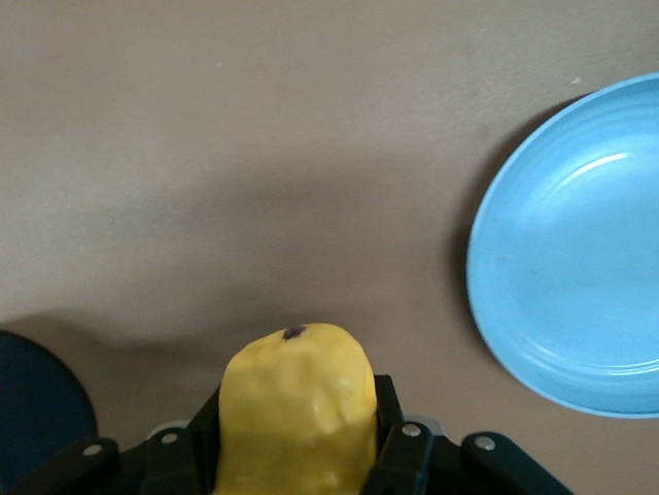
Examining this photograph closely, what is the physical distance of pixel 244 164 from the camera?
0.252 metres

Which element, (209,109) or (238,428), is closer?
(238,428)

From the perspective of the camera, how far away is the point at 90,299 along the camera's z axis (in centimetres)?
28.8

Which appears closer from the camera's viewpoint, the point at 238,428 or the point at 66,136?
the point at 238,428

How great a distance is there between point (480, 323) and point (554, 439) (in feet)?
0.365

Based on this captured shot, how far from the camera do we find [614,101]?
21.3 cm

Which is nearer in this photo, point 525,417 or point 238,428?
point 238,428

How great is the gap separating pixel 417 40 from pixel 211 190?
153mm

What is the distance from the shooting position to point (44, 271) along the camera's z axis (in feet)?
0.940

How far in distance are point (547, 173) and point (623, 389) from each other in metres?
0.148

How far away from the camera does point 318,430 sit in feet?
0.381

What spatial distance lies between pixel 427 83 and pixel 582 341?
0.187 metres

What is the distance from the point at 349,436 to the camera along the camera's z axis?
11.9cm

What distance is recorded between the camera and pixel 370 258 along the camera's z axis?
0.258m

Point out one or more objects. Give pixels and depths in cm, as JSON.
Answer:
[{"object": "blue plate", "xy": [577, 298], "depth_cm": 24.5}]

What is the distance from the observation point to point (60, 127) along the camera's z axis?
10.19 inches

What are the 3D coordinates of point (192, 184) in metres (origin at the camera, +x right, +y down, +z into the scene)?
(-0.091, -0.042, 0.259)

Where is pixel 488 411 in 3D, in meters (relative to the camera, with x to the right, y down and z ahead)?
(0.108, 0.113, 0.274)
